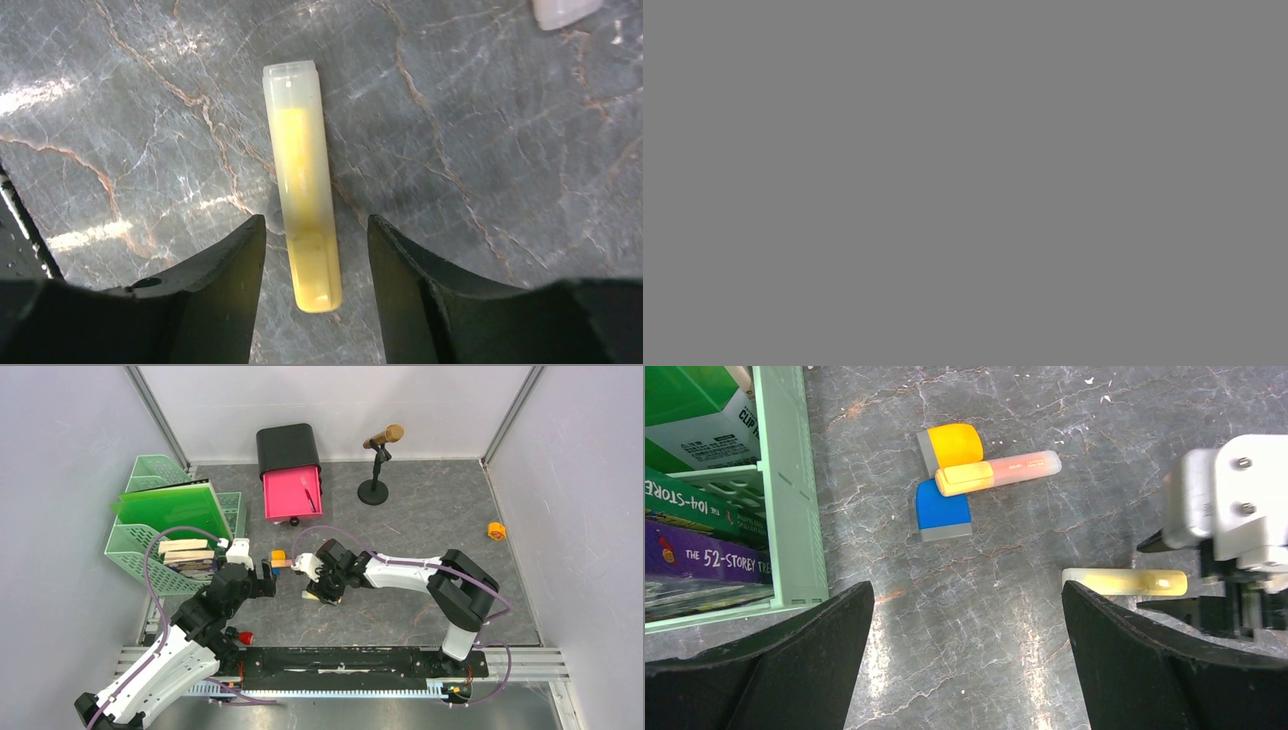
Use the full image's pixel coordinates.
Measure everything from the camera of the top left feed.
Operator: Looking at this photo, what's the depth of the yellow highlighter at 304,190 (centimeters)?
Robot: 14.3 cm
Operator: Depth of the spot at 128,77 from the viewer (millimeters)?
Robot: 148 mm
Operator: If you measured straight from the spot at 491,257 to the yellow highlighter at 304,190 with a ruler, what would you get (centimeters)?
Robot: 10.1 cm
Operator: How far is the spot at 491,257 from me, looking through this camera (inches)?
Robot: 6.4 in
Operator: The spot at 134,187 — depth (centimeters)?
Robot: 16.3 cm
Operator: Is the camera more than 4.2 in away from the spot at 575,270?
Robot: Yes
